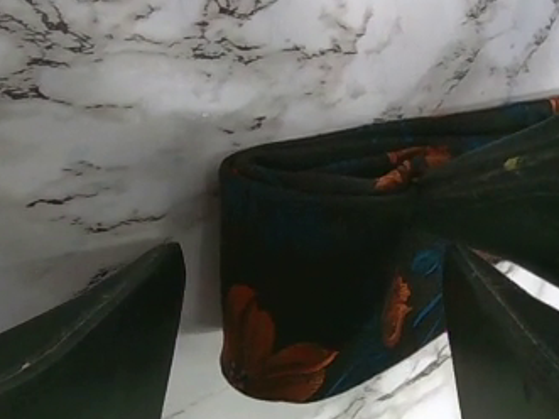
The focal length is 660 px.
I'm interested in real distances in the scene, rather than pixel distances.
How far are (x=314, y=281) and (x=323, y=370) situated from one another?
0.021 m

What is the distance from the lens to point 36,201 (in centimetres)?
13.6

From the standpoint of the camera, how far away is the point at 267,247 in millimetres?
145

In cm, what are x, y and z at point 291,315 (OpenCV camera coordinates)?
(0.3, 2.3, 14.6)

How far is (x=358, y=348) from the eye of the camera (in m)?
0.155

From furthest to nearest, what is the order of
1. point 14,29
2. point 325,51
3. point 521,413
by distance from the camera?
point 325,51
point 14,29
point 521,413

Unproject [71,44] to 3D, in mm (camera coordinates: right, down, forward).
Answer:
(-40, -32, 130)

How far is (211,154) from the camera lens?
155 millimetres

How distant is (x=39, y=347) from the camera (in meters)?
0.093

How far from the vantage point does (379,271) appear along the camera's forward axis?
0.153 meters

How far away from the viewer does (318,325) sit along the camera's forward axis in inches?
5.80

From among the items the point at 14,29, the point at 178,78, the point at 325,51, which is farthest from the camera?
the point at 325,51

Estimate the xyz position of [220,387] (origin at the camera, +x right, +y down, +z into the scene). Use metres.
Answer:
(-0.015, 0.047, 0.178)

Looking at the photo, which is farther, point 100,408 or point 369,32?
point 369,32

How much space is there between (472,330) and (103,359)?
0.204 feet

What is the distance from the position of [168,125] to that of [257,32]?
1.18 inches

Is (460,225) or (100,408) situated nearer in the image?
(100,408)

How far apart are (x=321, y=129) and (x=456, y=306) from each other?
6.2 centimetres

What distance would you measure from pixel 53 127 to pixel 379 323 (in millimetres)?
84

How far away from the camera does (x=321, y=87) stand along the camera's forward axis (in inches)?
6.61

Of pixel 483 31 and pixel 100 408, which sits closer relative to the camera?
pixel 100 408

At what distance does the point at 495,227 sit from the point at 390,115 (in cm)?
4.8

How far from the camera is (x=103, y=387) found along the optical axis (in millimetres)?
104
